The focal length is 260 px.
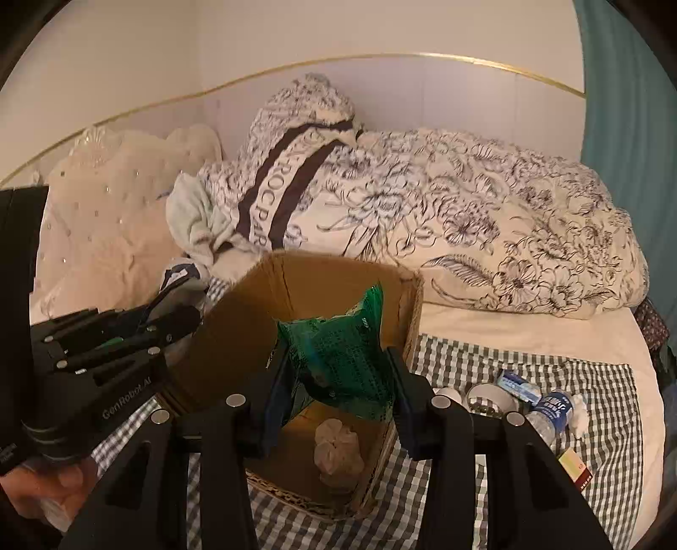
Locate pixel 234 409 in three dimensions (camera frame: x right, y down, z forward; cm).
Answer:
(-3.1, 3.8, 6.8)

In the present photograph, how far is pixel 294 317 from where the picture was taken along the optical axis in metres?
0.455

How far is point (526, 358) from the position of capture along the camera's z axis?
34.3 centimetres

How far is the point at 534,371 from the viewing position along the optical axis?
1.051 feet

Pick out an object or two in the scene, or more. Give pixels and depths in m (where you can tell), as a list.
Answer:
- small round dish [487, 402]: 0.308 m
- flowered quilt [487, 237]: 0.411 m
- crumpled pale wad [339, 449]: 0.248 m
- water bottle [550, 411]
- green packet [343, 356]: 0.106 m
- box [237, 339]: 0.335 m

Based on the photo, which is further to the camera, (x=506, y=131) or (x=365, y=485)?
(x=506, y=131)

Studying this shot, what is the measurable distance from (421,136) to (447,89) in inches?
18.93

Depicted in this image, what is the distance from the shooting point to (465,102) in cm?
76.6

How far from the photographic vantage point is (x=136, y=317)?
0.454ft

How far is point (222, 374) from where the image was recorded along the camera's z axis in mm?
309

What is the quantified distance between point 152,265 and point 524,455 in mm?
727

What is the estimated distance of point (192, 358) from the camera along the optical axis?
0.850ft

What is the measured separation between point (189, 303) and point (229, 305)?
16.4 cm

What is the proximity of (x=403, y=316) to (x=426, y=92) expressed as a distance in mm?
983

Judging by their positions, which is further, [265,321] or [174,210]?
[174,210]

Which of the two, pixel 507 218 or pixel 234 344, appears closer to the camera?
pixel 234 344

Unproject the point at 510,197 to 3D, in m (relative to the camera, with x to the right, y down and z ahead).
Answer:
(0.398, -0.201, 0.486)

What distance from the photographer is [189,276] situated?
0.146m
